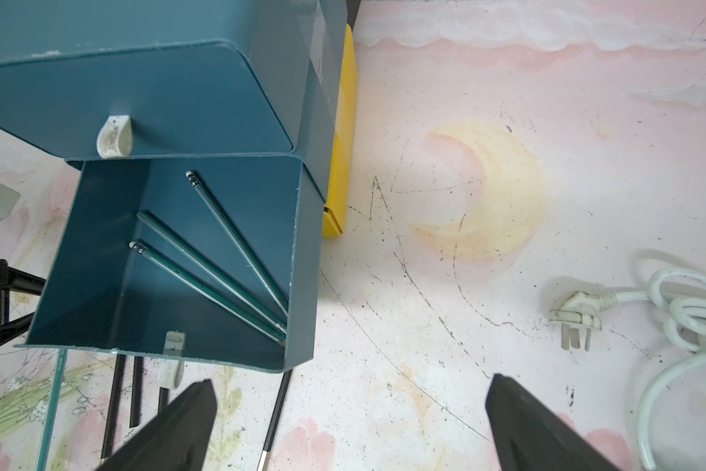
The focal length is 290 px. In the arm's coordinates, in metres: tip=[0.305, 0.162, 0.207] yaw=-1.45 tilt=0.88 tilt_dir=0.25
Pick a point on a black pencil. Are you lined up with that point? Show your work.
Black pencil: pixel (280, 400)
Going straight down, the gripper lands at: (382, 375)
Error right in the image ≈ -0.096 m
Error up in the image ≈ -0.021 m
Image right, in the arm's axes = (cos(yaw), sin(yaw)) = (cos(-1.45), sin(-1.45)) = (0.121, -0.993)
Image up, in the arm's axes = (-sin(yaw), cos(yaw)) = (0.993, 0.121)
Move = error right × image right + error up × image up = -0.096 × (0.121, -0.993) + (-0.021) × (0.993, 0.121) = (-0.032, 0.093) m
Target = tip + move = (0.305, 0.162) + (-0.032, 0.093) = (0.273, 0.255) m
Distance to move = √((-0.032)² + 0.093²) = 0.098 m
Lined up (within 0.02 m)? 0.098 ≥ 0.02, so no
